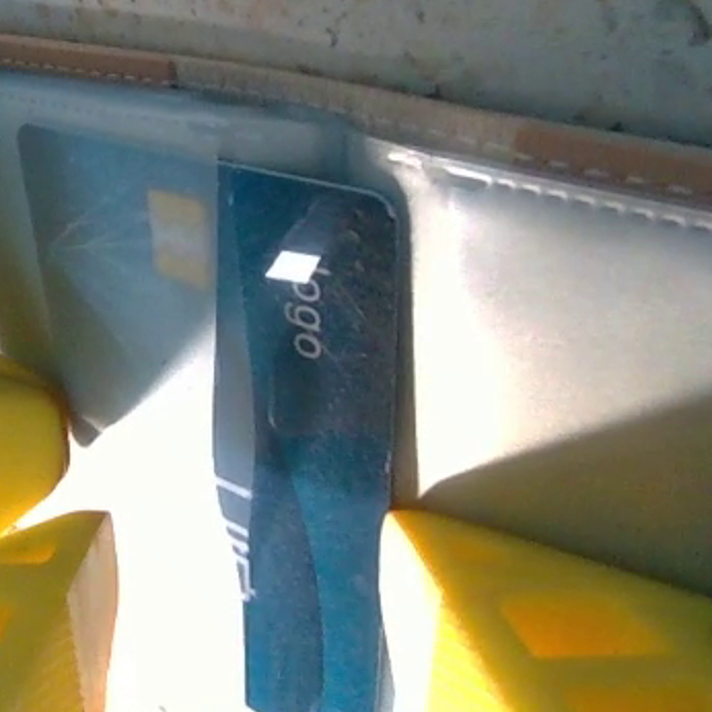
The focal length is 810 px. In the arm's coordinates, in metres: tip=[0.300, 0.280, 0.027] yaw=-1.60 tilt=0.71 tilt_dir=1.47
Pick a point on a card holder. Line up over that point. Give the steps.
Card holder: at (606, 346)
Spot straight below the gripper: (293, 512)
Error right in the picture: about 0.031 m
Error up in the picture: about 0.033 m
Picture right, in the arm's axes = (cos(yaw), sin(yaw)) = (cos(-1.60), sin(-1.60)) = (-0.029, -1.000)
Picture up, in the arm's axes = (-sin(yaw), cos(yaw)) = (1.000, -0.029)
Move = error right * picture right + error up * picture up = 0.031 * (-0.029, -1.000) + 0.033 * (1.000, -0.029) = (0.032, -0.032) m
Target = tip + move = (0.300, 0.280) + (0.032, -0.032) = (0.332, 0.248) m
Length of the move = sqrt(0.032^2 + (-0.032)^2) = 0.045 m
Lined up already (within 0.02 m)? 0.045 >= 0.02, so no
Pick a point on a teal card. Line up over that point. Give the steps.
Teal card: at (122, 266)
Spot straight below the gripper: (293, 512)
Error right in the picture: about -0.026 m
Error up in the picture: about 0.025 m
Picture right, in the arm's axes = (cos(yaw), sin(yaw)) = (cos(-1.60), sin(-1.60)) = (-0.029, -1.000)
Picture up, in the arm's axes = (-sin(yaw), cos(yaw)) = (1.000, -0.029)
Move = error right * picture right + error up * picture up = -0.026 * (-0.029, -1.000) + 0.025 * (1.000, -0.029) = (0.026, 0.025) m
Target = tip + move = (0.300, 0.280) + (0.026, 0.025) = (0.326, 0.305) m
Length of the move = sqrt(0.026^2 + 0.025^2) = 0.036 m
Lined up already (within 0.02 m)? 0.036 >= 0.02, so no
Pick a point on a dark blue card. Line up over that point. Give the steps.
Dark blue card: at (307, 408)
Spot straight below the gripper: (293, 512)
Error right in the picture: about 0.003 m
Error up in the picture: about 0.016 m
Picture right, in the arm's axes = (cos(yaw), sin(yaw)) = (cos(-1.60), sin(-1.60)) = (-0.029, -1.000)
Picture up, in the arm's axes = (-sin(yaw), cos(yaw)) = (1.000, -0.029)
Move = error right * picture right + error up * picture up = 0.003 * (-0.029, -1.000) + 0.016 * (1.000, -0.029) = (0.016, -0.003) m
Target = tip + move = (0.300, 0.280) + (0.016, -0.003) = (0.316, 0.277) m
Length of the move = sqrt(0.016^2 + (-0.003)^2) = 0.016 m
Lined up already (within 0.02 m)? 0.016 < 0.02, so yes
